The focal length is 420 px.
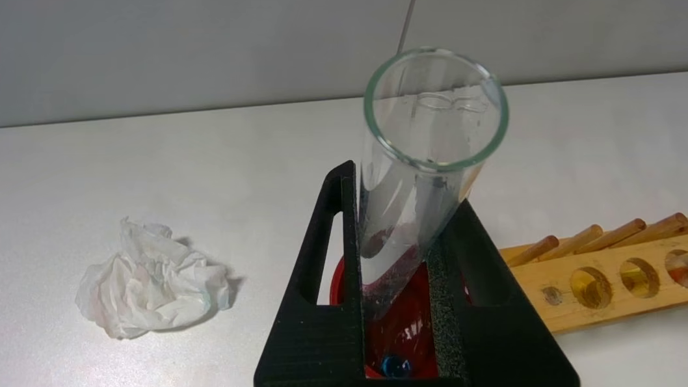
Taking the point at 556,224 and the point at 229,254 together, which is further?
the point at 556,224

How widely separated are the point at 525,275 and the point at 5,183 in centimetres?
36.1

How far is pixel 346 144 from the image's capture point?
1.144 feet

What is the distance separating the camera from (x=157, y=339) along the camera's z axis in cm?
27.1

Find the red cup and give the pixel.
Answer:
(404, 322)

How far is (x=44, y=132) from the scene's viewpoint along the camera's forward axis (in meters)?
0.332

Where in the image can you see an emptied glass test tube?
(423,173)

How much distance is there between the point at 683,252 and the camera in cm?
23.0

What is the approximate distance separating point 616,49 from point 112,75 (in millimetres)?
427

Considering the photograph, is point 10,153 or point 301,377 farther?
point 10,153

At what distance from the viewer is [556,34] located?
1.128ft

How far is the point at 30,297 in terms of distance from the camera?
0.908 ft

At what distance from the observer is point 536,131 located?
373 mm

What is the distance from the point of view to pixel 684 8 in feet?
1.120

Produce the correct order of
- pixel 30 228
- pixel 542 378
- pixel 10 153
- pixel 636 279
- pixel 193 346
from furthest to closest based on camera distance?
pixel 10 153 > pixel 30 228 > pixel 193 346 > pixel 636 279 > pixel 542 378

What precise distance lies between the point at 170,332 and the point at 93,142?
0.166m

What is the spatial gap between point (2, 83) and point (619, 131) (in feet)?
1.644

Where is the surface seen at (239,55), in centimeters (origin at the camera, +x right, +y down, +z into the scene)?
(-7.6, -10.1, 30.7)

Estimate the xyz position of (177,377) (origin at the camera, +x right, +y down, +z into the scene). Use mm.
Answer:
(-103, 114, 262)

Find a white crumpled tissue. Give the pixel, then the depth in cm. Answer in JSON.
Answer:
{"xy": [149, 280], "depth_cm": 26.6}
